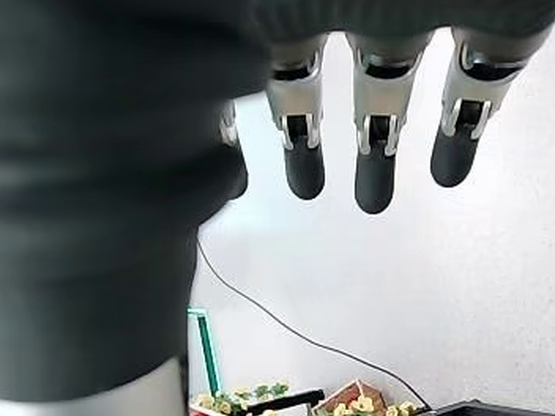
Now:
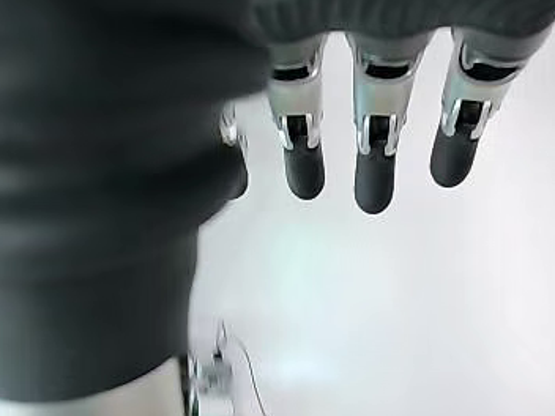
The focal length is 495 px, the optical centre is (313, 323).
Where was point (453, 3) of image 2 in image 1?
on the gripper
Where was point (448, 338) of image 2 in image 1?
hidden
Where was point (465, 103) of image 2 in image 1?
on the gripper
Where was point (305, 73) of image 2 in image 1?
on the gripper
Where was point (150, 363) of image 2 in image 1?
on the gripper
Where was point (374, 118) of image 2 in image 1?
on the gripper
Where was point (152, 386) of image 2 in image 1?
on the gripper
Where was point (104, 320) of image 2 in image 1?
on the gripper
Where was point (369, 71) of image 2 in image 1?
on the gripper
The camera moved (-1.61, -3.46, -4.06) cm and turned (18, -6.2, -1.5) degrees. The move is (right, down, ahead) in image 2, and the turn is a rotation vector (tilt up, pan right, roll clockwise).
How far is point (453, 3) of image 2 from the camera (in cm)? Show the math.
In image 1: it moves with the camera, so can't triangulate
Estimated depth ≈ 7.0 cm
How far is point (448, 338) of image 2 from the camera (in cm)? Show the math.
In image 1: hidden, so can't triangulate
Estimated depth ≈ 111.2 cm
